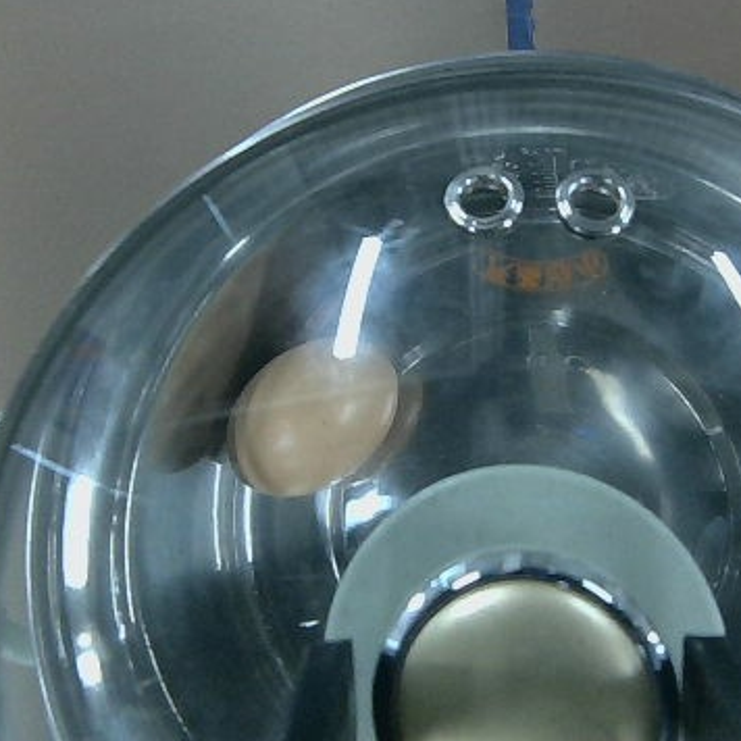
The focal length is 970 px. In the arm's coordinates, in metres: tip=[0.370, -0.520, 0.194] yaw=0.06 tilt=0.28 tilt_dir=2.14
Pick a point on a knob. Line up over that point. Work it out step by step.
Knob: pixel (523, 712)
Where the gripper would land: (514, 690)
Error right in the image: about 0.003 m
Error up in the image: about 0.002 m
Image right, in the arm's axes = (cos(yaw), sin(yaw)) = (cos(0.06), sin(0.06)) = (0.998, 0.060)
Image up, in the arm's axes = (-sin(yaw), cos(yaw)) = (-0.060, 0.998)
Move = error right * image right + error up * image up = 0.003 * (0.998, 0.060) + 0.002 * (-0.060, 0.998) = (0.003, 0.002) m
Goal = tip + move = (0.370, -0.520) + (0.003, 0.002) = (0.373, -0.518) m
Distance to move = sqrt(0.003^2 + 0.002^2) = 0.004 m
Lined up before moving (within 0.02 m)? 0.004 < 0.02, so yes
